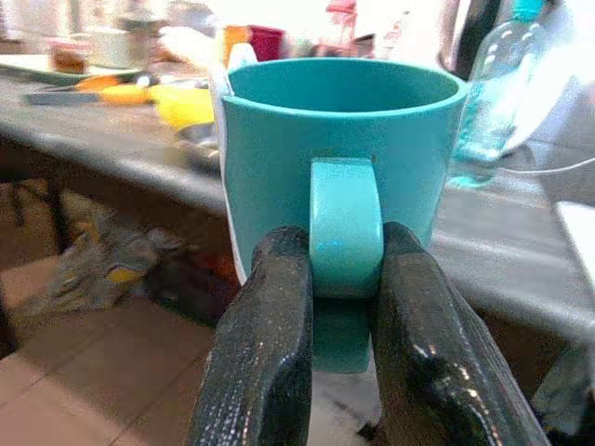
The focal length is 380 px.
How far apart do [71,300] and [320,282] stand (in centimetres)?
130.8

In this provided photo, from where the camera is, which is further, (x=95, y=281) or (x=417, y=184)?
(x=95, y=281)

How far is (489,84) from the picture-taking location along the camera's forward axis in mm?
454

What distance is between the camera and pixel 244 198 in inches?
4.60

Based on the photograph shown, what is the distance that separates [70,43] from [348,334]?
916 millimetres

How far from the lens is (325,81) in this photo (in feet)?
0.530

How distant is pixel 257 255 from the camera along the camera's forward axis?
8.2 cm

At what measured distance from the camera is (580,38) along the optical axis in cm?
61.6

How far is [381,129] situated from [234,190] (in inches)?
2.04

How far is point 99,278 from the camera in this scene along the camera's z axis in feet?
3.646

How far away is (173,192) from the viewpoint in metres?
0.403

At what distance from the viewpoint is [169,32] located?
31.86 inches

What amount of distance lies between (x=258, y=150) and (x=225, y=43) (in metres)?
0.770

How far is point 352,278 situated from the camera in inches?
2.95

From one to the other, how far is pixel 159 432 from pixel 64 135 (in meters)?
0.723

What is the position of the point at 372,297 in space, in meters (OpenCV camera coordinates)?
(0.015, 0.017, 0.079)

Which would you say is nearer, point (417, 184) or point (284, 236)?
point (284, 236)

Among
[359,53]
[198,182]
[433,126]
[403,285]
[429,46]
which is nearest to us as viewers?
[403,285]

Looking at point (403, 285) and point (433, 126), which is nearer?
point (403, 285)

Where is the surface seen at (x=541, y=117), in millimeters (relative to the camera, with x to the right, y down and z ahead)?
(381, -158, 594)

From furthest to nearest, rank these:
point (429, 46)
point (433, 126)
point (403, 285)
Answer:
point (429, 46), point (433, 126), point (403, 285)

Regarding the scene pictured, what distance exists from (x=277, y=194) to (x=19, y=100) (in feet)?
2.277

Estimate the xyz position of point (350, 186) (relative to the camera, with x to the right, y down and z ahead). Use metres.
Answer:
(0.011, -0.007, 0.083)
